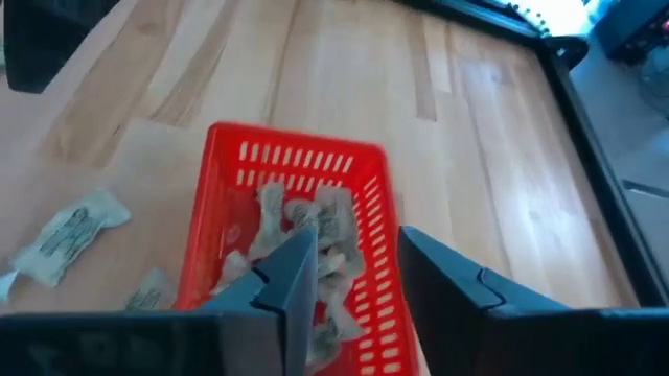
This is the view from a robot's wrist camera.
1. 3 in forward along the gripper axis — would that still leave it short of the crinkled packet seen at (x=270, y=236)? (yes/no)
yes
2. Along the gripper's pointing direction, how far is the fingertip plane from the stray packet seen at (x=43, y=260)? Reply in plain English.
Estimated 2 in.
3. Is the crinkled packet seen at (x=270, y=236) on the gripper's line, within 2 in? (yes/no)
no
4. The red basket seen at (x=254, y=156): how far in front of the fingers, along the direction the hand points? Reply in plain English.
5 in along the approach axis.
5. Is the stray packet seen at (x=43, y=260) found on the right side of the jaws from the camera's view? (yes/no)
no
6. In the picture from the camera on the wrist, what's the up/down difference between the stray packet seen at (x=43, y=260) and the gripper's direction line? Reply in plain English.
Should be 2 in down.
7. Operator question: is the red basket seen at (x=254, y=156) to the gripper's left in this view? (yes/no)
yes
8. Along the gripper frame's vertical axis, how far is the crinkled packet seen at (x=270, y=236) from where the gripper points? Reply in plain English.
Move the gripper 2 in down.
